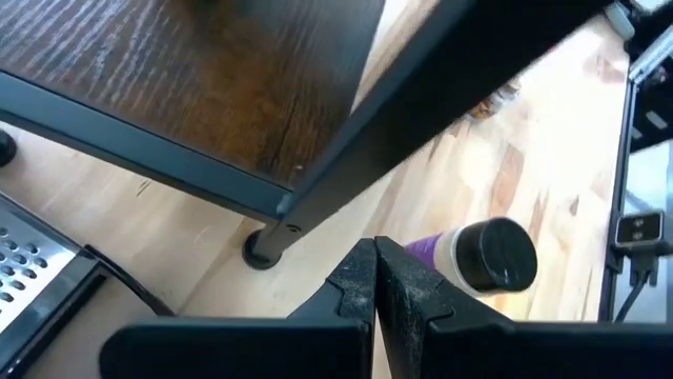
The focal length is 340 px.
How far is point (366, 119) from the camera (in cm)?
8.0
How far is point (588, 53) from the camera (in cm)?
53.0
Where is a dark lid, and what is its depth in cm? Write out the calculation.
Position in the image: (496, 258)
Endpoints: (456, 256), (535, 253)
Size in pixels = √((535 − 456)² + (256 − 253)²) = 79 px
Actual size ≈ 4.7 cm
Distance = focal length × actual size / size in pixels = 340 × 4.7 / 79 = 20.2 cm
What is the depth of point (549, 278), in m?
0.35
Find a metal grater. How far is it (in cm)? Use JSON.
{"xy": [36, 257], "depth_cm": 16.7}
